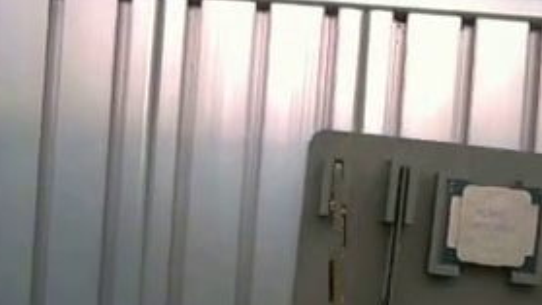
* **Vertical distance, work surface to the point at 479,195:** 0.02 m.
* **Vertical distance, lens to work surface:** 0.45 m.
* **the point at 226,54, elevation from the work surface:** 0.00 m.
